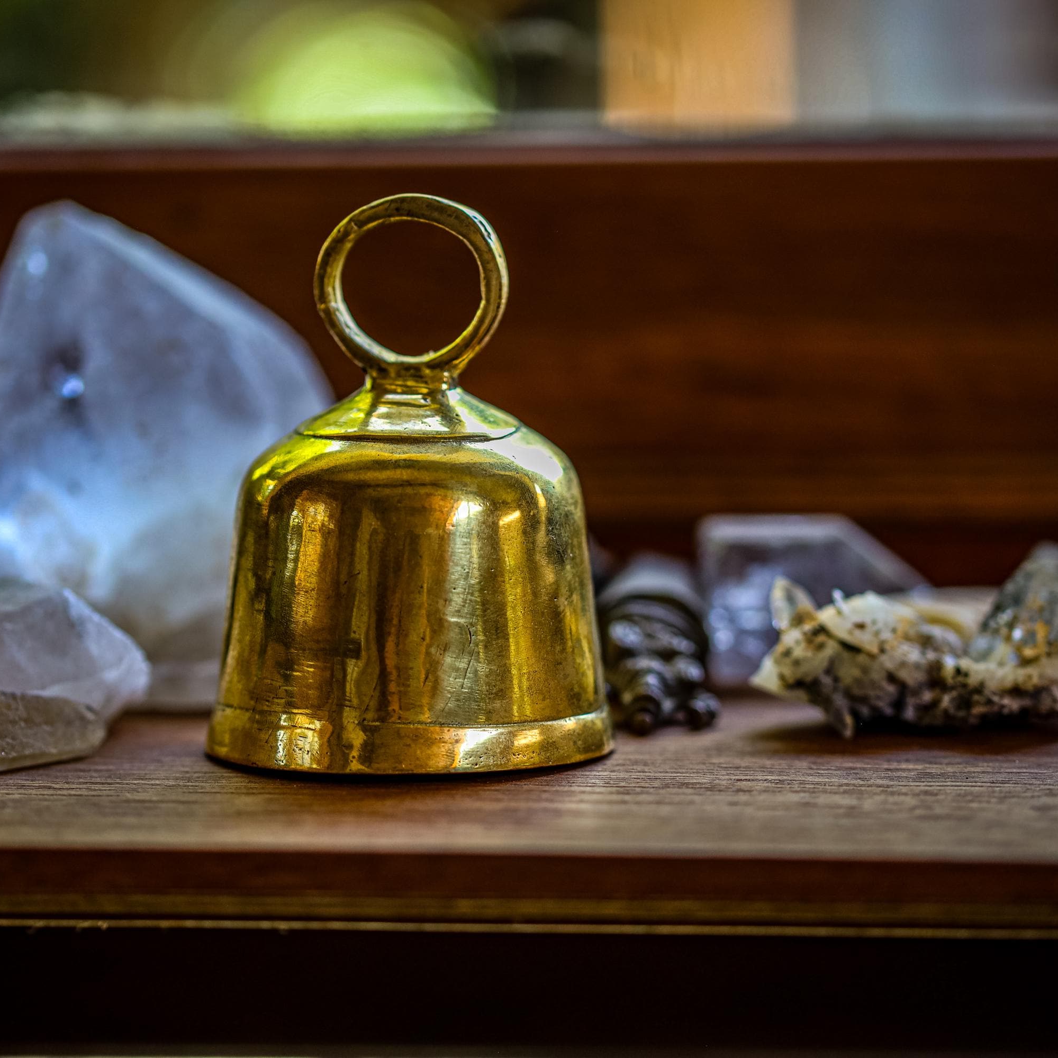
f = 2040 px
- please estimate depth for the bell rim near (404, 745)
I need it in cm.
- 27.9 cm
- Compare the depth of the bell's loop handle near (442, 219) and the dark bronze figurine near (655, 645). Which is farther?
- The dark bronze figurine
- Is distance camera to the brass bell near (412, 568) smaller than 43 cm? Reply YES or NO.
- YES
